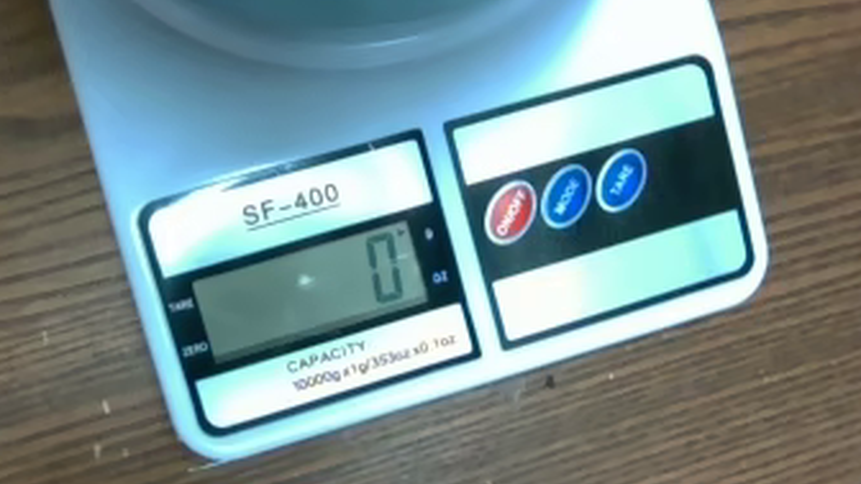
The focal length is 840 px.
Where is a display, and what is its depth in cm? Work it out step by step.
Position in the image: (339, 282)
Endpoints: (205, 323), (416, 260)
Span in pixels = sqrt((416 - 205)^2 + (323 - 260)^2) = 220 px
Real span: about 5.1 cm
Distance from the camera = focal length * real span / span in pixels = 840 * 5.1 / 220 = 19.5 cm
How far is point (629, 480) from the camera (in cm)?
21.6
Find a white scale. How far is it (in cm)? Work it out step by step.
Position in the image: (418, 224)
Endpoints: (105, 190), (714, 17)
Span in pixels = sqrt((714 - 105)^2 + (190 - 17)^2) = 633 px
Real span: about 15.2 cm
Distance from the camera = focal length * real span / span in pixels = 840 * 15.2 / 633 = 20.2 cm
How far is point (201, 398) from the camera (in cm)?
19.2
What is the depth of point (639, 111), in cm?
20.1
